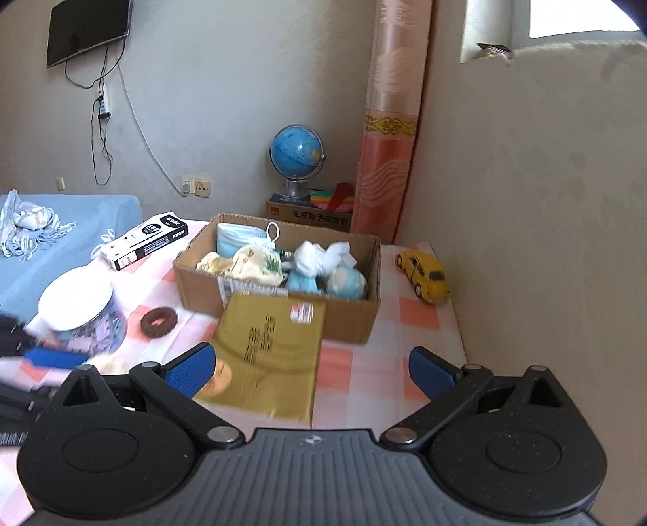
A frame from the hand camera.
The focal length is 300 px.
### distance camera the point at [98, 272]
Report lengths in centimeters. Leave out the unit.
28.3

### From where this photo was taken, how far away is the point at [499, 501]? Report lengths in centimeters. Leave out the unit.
3.3

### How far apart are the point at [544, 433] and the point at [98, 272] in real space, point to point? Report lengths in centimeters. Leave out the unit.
38.8

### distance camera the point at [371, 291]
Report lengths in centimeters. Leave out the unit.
34.1

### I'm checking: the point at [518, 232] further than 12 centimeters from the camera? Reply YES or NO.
YES

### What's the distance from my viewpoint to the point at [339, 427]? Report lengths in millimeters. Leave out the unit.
245

